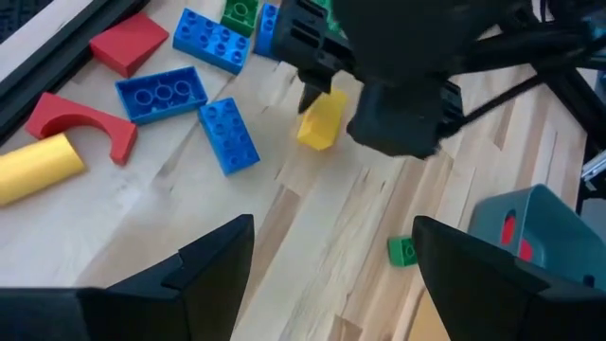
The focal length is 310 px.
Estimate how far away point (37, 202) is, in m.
0.22
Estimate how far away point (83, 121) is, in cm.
22.7
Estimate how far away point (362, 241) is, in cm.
34.7
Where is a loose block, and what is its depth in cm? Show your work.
Location: (175, 104)
Edges: (123, 105), (201, 82)
Span in pixels = sqrt((201 - 123)^2 + (105 - 82)^2) = 81 px
Physical span: about 6.3 cm
Depth = focal length * physical span / span in pixels = 310 * 6.3 / 81 = 24.1 cm
